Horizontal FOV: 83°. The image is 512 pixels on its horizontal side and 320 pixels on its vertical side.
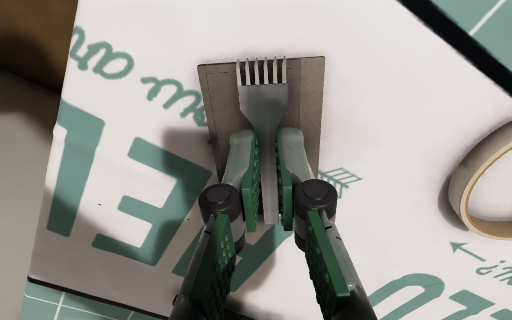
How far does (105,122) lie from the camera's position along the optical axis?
0.482ft

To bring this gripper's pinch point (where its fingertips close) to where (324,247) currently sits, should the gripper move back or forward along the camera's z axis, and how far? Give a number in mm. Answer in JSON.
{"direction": "back", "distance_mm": 53}

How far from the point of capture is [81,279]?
0.228 meters

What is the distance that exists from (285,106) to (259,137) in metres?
0.020

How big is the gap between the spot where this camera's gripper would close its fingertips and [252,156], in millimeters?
16

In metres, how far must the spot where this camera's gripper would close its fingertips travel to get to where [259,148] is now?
0.012

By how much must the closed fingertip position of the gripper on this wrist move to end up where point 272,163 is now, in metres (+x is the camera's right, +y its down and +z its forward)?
(0.003, -0.001, 0.012)

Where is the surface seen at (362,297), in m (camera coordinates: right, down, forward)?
(0.028, 0.036, 0.077)

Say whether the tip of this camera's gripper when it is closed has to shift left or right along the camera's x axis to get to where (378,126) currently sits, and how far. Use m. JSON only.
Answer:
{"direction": "right", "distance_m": 0.055}

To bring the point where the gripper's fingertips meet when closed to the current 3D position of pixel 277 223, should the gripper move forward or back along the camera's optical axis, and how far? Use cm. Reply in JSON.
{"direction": "forward", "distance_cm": 3.7}

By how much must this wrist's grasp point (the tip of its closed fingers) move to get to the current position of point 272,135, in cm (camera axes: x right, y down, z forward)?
(0.2, -1.5, 0.2)

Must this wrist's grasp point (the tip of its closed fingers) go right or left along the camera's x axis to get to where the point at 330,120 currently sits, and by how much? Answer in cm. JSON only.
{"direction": "right", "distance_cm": 3.1}

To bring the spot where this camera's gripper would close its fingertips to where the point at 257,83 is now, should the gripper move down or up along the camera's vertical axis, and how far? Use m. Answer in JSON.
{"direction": "up", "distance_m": 0.036}

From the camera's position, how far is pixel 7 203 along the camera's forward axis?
1.587 feet

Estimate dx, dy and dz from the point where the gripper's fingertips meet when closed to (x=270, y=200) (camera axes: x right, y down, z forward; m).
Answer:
(0.003, 0.020, 0.027)

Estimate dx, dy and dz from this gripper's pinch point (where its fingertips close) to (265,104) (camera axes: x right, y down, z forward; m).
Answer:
(-0.001, -0.028, -0.007)

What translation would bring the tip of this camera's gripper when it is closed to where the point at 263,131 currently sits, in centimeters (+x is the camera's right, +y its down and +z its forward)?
(-0.2, -1.6, 0.1)

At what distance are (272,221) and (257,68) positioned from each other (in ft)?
0.297

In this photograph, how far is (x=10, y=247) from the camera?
17.36 inches
